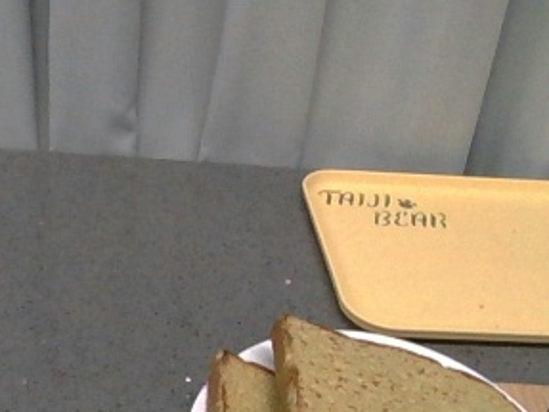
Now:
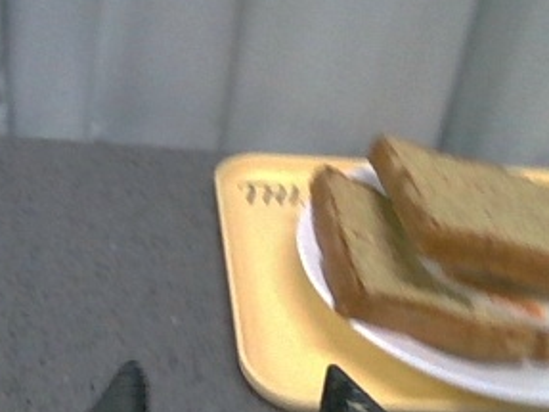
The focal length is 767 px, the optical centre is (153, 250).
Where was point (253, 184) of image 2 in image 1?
[329, 192]
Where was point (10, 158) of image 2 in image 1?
[140, 171]
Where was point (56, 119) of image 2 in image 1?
[174, 142]
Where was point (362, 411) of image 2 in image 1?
on the gripper
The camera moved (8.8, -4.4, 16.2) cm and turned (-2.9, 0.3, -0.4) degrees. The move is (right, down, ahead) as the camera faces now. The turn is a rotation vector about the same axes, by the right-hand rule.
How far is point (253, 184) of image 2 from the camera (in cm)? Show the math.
Same point in image 1: (329, 192)
Lens distortion: small
Without the rotation = (329, 192) rotated by (2.9, -0.3, 0.4) degrees = (326, 154)
Shift in x = 326 - 253 = 73 px
Pixels from centre = 326 - 153 = 173 px
Depth = (focal length * move right - pixels from centre * move ahead) / shift = (767 * 8.8 - 173 * 16.2) / 73 = (6749.6 - 2802.6) / 73 = 3947 / 73 = 54.1 cm
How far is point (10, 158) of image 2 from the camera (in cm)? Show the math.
Same point in image 1: (140, 171)
Lens distortion: small
Without the rotation = (140, 171) rotated by (2.9, -0.3, 0.4) degrees = (137, 131)
Shift in x = 137 - 10 = 127 px
Pixels from centre = 137 - 153 = -16 px
Depth = (focal length * move right - pixels from centre * move ahead) / shift = (767 * 8.8 - (-16) * 16.2) / 127 = (6749.6 - (-259.2)) / 127 = 7008.8 / 127 = 55.2 cm
